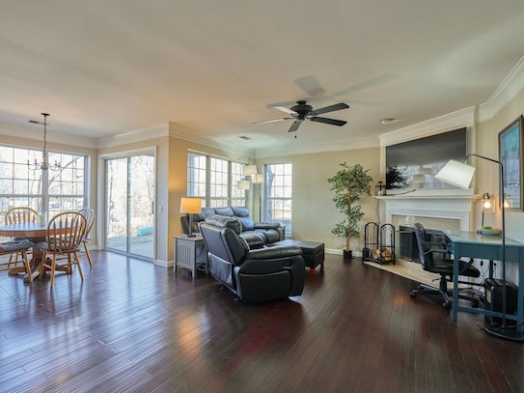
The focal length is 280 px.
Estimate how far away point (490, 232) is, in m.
3.279
